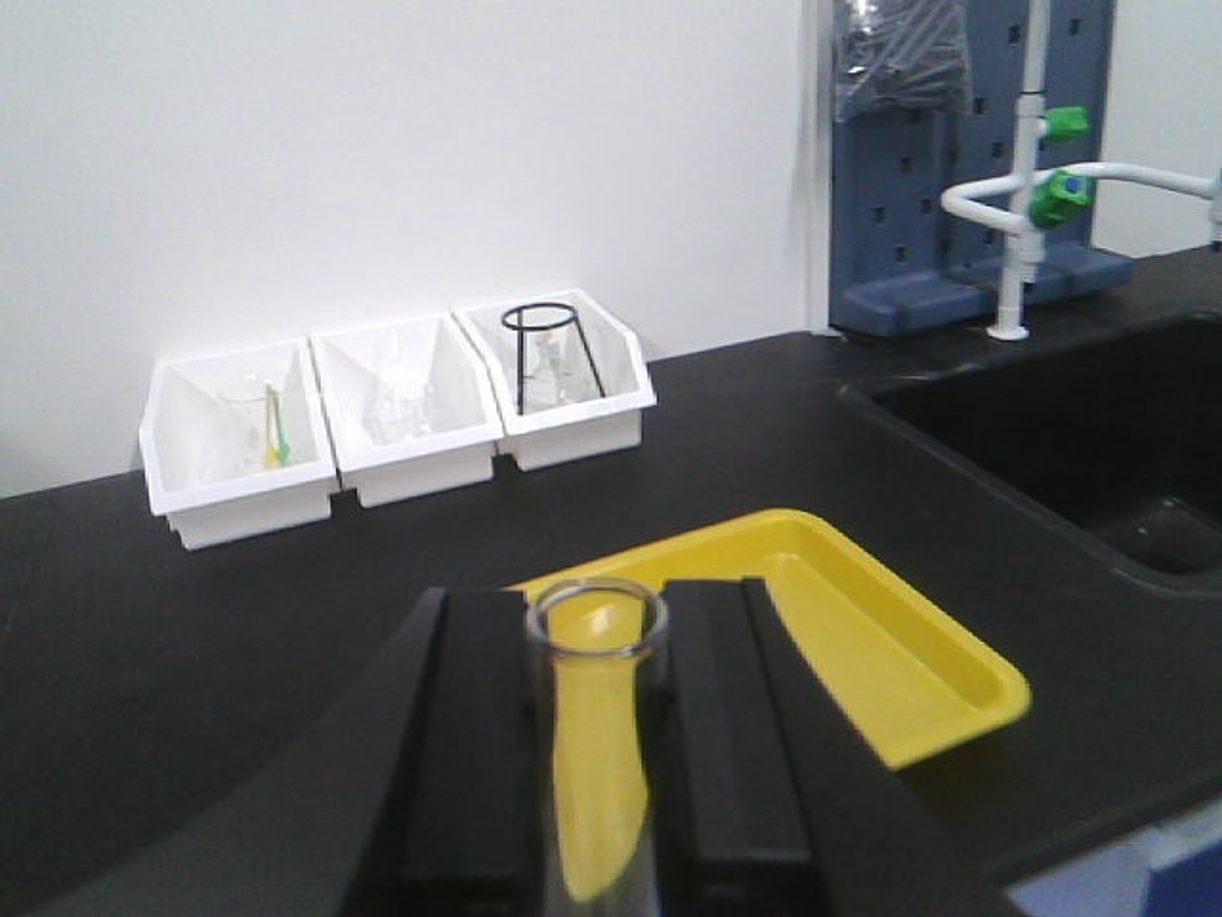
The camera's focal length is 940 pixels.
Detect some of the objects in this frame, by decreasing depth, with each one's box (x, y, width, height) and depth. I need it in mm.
blue pegboard drying rack: [831, 0, 301, 336]; 1223 mm
black sink: [869, 313, 353, 273]; 1192 mm
white plastic bin: [311, 313, 191, 195]; 1069 mm
clear plastic bag: [834, 0, 136, 122]; 1043 mm
white plastic bin: [454, 288, 203, 182]; 1020 mm
black wire holder: [500, 302, 105, 113]; 1004 mm
white plastic bin: [139, 338, 199, 212]; 980 mm
white lab faucet: [941, 0, 281, 340]; 936 mm
yellow tray: [514, 510, 517, 258]; 627 mm

